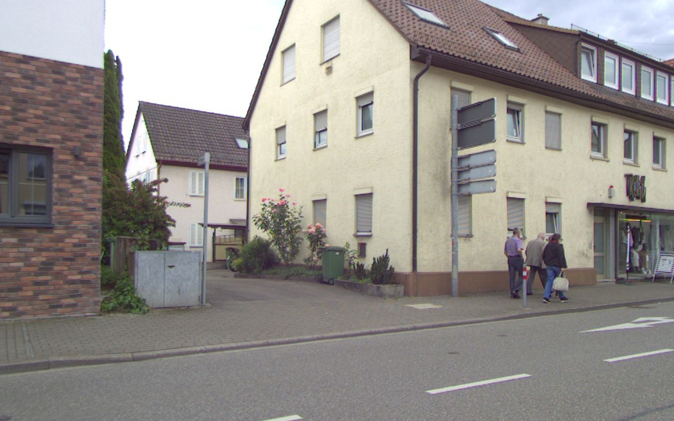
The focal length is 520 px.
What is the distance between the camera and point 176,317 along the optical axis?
864 cm

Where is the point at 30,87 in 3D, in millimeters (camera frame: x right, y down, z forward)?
(-5069, -1952, 8419)

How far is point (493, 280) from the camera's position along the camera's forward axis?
14877 mm

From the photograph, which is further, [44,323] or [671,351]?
[44,323]

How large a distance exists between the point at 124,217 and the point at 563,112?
14.0 meters

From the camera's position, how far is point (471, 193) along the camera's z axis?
1465cm

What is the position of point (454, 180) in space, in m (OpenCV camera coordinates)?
(2.99, -0.73, 13.65)

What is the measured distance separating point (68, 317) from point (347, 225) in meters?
8.50

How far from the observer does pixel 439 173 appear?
1399 centimetres

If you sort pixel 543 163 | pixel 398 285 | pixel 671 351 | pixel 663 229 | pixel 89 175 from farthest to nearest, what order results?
1. pixel 663 229
2. pixel 543 163
3. pixel 398 285
4. pixel 89 175
5. pixel 671 351

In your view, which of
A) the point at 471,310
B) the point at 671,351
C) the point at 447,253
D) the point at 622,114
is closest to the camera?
the point at 671,351

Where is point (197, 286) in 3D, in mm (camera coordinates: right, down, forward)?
(-2779, 1446, 10123)

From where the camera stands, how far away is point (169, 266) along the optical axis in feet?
32.0

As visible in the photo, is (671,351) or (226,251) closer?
(671,351)

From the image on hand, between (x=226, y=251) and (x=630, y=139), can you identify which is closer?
(x=630, y=139)

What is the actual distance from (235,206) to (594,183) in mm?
19879

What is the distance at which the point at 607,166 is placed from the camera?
1866cm

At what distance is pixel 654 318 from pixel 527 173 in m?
6.47

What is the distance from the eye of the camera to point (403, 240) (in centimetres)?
1323

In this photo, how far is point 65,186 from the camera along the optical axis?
8.61 meters

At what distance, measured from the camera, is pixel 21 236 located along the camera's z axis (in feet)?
27.1

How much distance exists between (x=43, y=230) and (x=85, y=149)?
1504 millimetres

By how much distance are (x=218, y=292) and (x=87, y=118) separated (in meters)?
4.32
